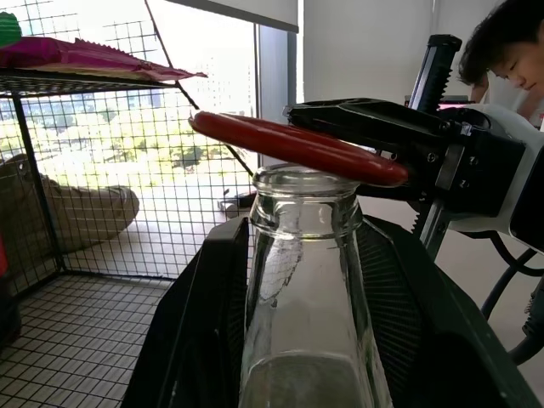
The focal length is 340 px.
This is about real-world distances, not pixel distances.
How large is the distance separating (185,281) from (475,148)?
121 millimetres

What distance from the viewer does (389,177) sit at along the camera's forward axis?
62 mm

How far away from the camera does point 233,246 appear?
8.2 centimetres

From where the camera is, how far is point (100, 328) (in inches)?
11.76

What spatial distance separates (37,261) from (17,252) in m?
0.029

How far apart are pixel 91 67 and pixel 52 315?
26.2 centimetres

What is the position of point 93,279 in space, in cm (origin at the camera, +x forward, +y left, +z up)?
(38.3, 20.6, -8.8)

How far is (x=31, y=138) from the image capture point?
0.362 m

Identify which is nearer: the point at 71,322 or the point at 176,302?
the point at 176,302

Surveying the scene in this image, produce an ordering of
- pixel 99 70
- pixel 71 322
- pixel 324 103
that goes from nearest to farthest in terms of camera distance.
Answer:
pixel 324 103, pixel 99 70, pixel 71 322

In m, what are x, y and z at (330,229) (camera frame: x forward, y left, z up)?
(0.079, -0.014, -0.006)

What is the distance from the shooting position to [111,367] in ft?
0.829

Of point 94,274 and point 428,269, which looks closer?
point 428,269

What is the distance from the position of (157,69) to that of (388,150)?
16.7 cm

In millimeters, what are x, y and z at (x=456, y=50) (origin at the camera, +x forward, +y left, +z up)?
(148, -83, 68)

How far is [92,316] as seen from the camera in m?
0.316

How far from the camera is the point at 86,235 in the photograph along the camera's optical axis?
45.5 cm

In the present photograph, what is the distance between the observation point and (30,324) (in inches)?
11.98

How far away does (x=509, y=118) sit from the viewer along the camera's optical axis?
14.4cm

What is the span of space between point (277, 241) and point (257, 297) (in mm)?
15

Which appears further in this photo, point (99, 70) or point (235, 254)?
point (99, 70)

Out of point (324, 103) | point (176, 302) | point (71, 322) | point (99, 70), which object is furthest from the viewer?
point (71, 322)

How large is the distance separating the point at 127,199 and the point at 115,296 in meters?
0.211
